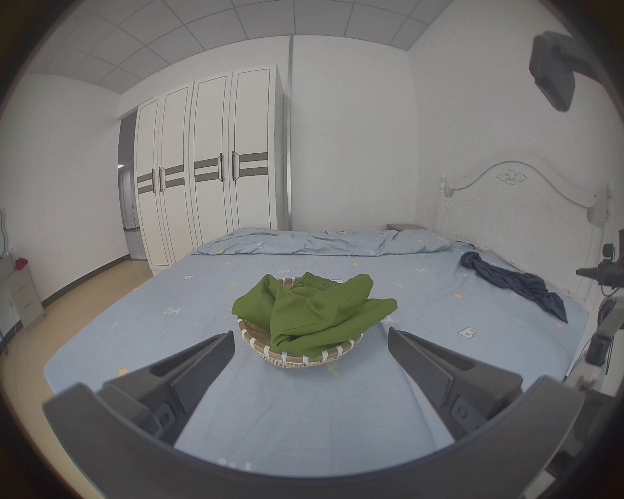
camera range to the spot at pixel (394, 209) (centimeters) ... 188.1
measured depth of the spot at pixel (320, 284) (centimeters) ... 42.0
sensor-to-spot at pixel (249, 163) distance (centimeters) ... 124.5
3D distance between the spot at pixel (259, 364) and the spot at pixel (327, 305) (centimeters) ... 18.4
